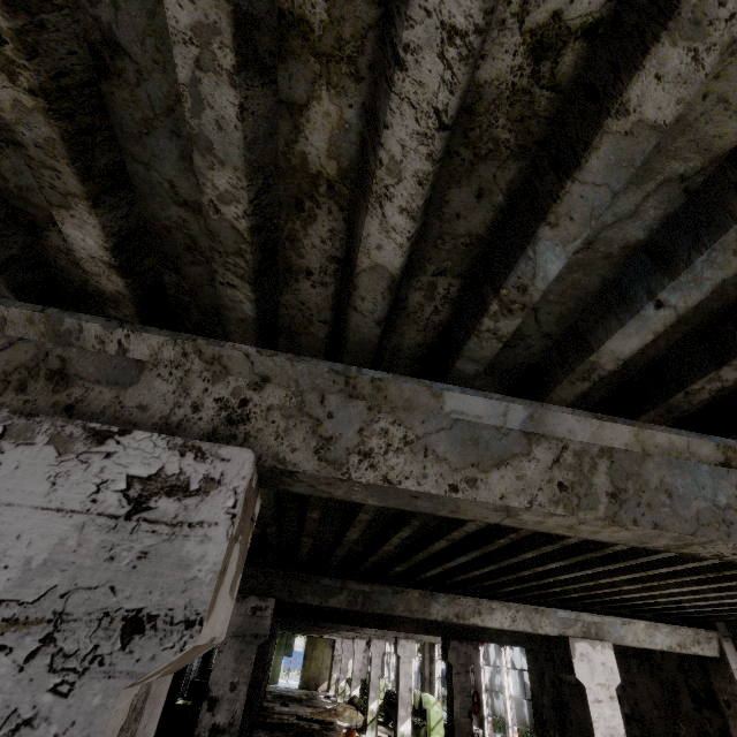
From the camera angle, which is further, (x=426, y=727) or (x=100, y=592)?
(x=426, y=727)

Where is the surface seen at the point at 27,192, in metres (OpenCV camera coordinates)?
(-1.29, -0.66, 1.39)

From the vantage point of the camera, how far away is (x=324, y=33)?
0.95m

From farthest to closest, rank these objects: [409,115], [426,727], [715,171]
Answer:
[426,727]
[715,171]
[409,115]

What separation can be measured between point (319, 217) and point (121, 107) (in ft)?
2.18

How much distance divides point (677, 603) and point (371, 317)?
797 cm

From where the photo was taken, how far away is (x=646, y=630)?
22.5 ft

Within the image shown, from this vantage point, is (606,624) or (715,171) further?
(606,624)

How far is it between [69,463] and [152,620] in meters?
0.54

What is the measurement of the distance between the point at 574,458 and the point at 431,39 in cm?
153

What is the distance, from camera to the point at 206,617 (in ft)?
3.28

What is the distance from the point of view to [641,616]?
25.4 ft

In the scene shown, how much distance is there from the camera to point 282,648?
115 feet

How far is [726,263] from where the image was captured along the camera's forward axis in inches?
45.8

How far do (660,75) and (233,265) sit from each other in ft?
4.26

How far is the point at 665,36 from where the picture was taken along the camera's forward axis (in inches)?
30.3

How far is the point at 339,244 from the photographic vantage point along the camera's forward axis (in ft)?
4.72

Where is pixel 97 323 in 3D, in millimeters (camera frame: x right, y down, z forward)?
(-1022, -171, 1389)

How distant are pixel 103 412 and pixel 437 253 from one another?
1.39 m

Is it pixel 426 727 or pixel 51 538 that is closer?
pixel 51 538

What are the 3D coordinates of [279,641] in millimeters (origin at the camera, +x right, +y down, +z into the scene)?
(-8424, 25814, 34781)

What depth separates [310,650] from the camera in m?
34.6

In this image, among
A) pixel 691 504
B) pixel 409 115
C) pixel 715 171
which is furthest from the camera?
pixel 691 504
